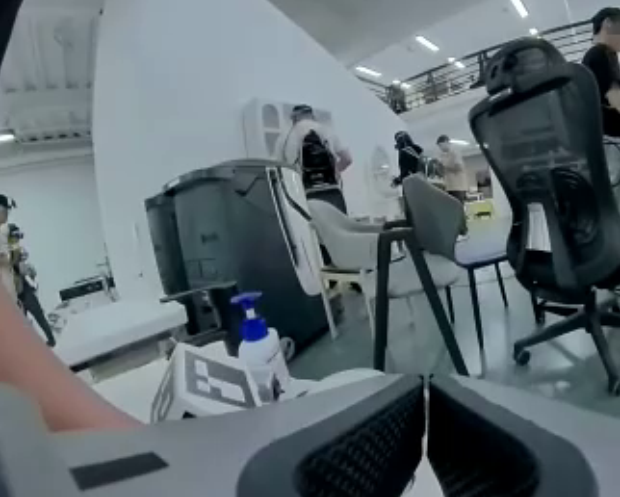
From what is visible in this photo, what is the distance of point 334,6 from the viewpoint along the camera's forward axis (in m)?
5.540

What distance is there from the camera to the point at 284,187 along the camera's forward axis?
1.703m

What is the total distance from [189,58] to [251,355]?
3140 mm

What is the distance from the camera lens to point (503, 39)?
441.0 cm

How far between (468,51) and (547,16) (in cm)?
191.7

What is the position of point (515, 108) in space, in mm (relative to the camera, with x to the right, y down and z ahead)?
(574, -427, 656)

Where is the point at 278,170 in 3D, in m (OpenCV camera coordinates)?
(-0.189, -0.432, 1.679)

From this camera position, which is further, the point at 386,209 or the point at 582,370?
the point at 386,209

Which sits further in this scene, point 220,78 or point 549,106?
point 220,78

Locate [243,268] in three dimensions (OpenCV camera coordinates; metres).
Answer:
(-0.325, 0.098, 1.503)

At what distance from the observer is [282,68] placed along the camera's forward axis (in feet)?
10.692

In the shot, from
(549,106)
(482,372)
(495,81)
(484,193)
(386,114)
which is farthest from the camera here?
(484,193)

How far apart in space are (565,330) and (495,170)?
2.238 feet

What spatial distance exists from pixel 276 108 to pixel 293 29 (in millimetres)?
1460

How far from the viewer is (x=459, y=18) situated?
15.460 feet

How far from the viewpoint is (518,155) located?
734 millimetres

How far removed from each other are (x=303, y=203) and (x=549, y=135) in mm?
1403

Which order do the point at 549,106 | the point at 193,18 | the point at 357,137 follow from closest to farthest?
the point at 549,106, the point at 193,18, the point at 357,137

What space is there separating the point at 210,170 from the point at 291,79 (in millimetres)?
2473

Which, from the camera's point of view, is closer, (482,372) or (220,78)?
(482,372)

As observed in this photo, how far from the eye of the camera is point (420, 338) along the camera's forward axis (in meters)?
1.401

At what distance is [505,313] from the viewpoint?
1.316 metres

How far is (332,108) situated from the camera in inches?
146.86
